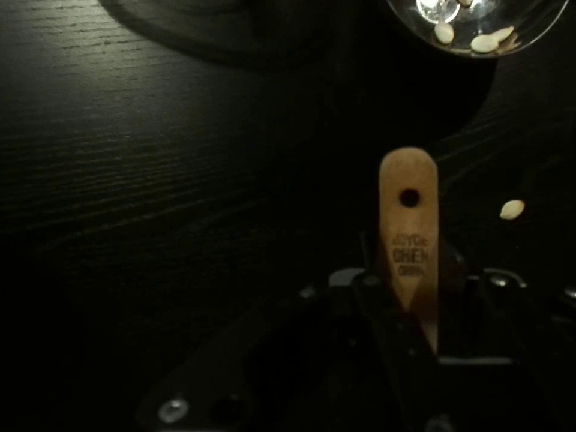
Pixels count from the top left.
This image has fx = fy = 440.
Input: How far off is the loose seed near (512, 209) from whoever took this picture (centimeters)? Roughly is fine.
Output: In camera coordinates, the loose seed near (512, 209) has a depth of 30 cm.
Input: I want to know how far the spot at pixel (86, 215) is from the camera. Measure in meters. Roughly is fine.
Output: The camera is separated from the spot at pixel (86, 215) by 0.30 m.
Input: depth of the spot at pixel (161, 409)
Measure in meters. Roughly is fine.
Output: The spot at pixel (161, 409) lies at roughly 0.08 m from the camera.
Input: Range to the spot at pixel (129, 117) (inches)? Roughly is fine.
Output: The depth of the spot at pixel (129, 117) is 12 in.
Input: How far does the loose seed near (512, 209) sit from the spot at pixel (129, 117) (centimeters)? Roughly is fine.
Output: distance from the spot at pixel (129, 117) to the loose seed near (512, 209) is roughly 27 cm
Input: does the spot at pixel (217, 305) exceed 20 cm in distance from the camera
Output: Yes.
